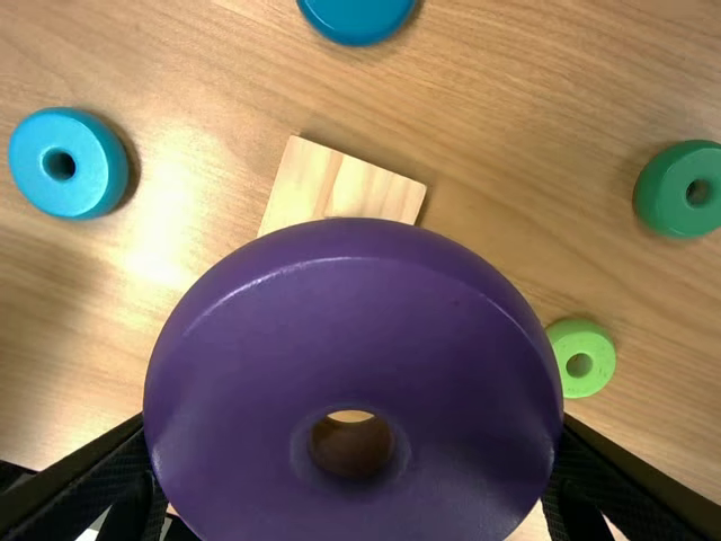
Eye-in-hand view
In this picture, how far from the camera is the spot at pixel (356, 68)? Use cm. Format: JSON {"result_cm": 25.0}
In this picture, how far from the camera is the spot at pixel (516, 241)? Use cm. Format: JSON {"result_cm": 27.8}
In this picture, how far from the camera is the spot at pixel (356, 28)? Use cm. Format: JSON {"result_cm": 22.8}
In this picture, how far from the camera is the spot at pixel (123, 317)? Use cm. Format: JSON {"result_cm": 28.7}
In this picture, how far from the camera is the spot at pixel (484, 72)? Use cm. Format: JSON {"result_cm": 25.1}
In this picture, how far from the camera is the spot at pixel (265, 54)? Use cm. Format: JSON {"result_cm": 24.7}
